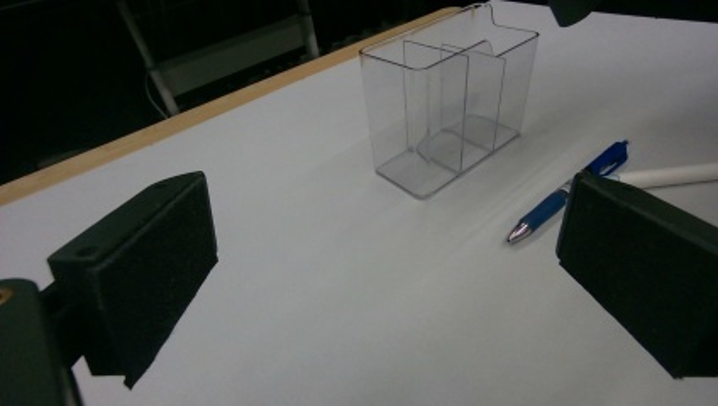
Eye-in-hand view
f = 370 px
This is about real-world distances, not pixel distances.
The direct distance between the point at (11, 215) and the point at (151, 142) works out to 15.9 cm.
Of the point at (425, 349) and the point at (66, 76), the more distant from the viewpoint is the point at (66, 76).
Measured from the camera, the point at (380, 374) is 18.9 cm away.
In camera coordinates, the point at (381, 356) has a depth of 19.7 cm.
The point at (425, 349) lies at a distance from the point at (66, 76) of about 195.3 cm.
Measured from the camera, the point at (11, 215) sits behind the point at (446, 164) by 6.7 cm.
The point at (151, 142) is at a depth of 45.9 cm.
